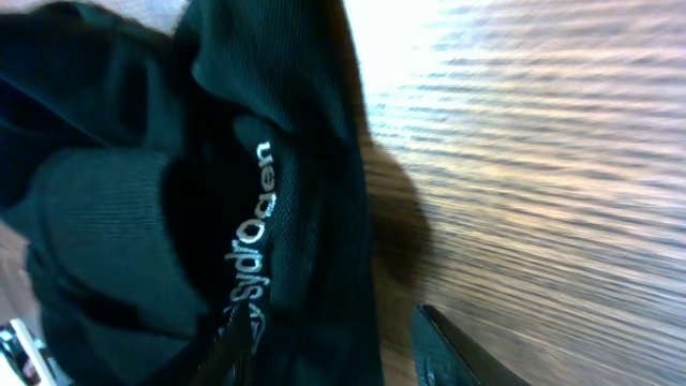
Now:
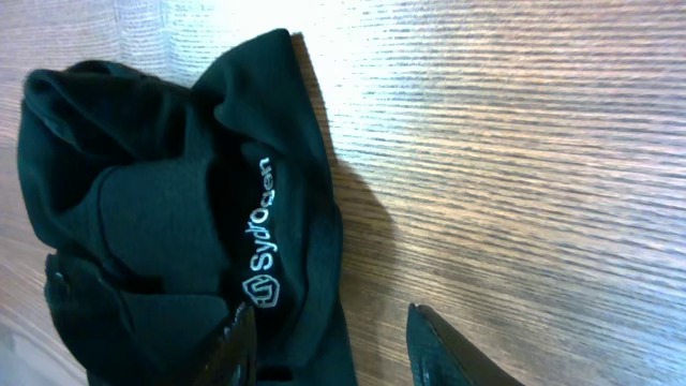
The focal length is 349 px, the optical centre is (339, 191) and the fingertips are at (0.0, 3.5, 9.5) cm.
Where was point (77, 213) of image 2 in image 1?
[19, 214]
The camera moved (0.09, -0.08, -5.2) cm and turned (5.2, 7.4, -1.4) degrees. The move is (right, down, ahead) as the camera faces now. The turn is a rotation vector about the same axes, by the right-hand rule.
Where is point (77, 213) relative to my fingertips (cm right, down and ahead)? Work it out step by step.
Match in image 1: (19, 214)
Lens distortion: small
With the camera's turn undone = (19, 214) rotated by (-5.2, -7.4, 1.4) degrees = (-81, 242)
Shift in x = -81 - 77 = -158 px
Pixels from centre = -81 - 339 = -420 px
Depth = (focal length * move right - pixels from centre * move ahead) / shift = (349 * 0.09 - (-420) * (-5.2)) / (-158) = (31.41 - 2184) / (-158) = -2152.59 / (-158) = 13.6 cm
Right of the camera ~ -10.4 cm
Down from the camera ~ 0.9 cm
Offset = (right, down, depth) - fingertips = (-10.4, 0.9, 13.6) - (0.0, 3.5, 9.5) = (-10.4, -2.6, 4.1) cm
Would the fingertips close on that exact spot? no
